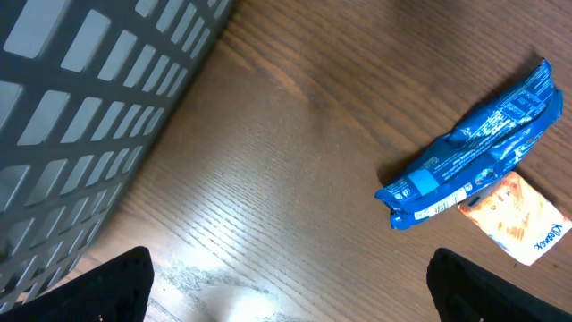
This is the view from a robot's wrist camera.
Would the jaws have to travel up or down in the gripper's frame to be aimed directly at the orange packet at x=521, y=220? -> It's down in the gripper's frame.
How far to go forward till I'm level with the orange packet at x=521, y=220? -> The orange packet at x=521, y=220: 5.1 in.
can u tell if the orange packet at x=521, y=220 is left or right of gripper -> Pretty sure it's right.
